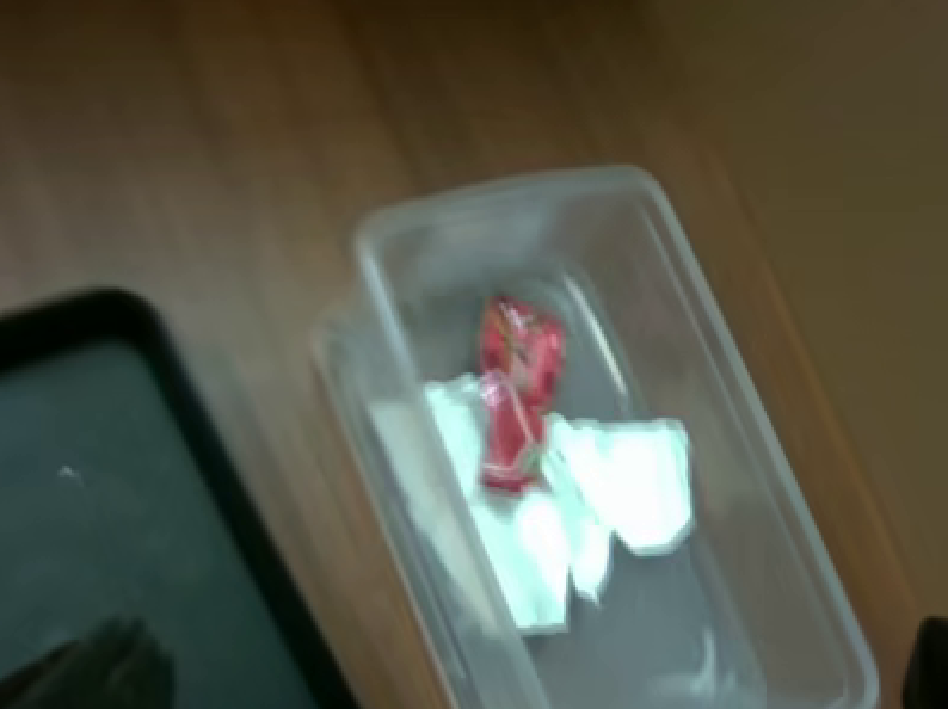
[request] How far is the black tray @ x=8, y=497 from the end effector fingertips in meters? Leave out the unit.
[reply] 0.343
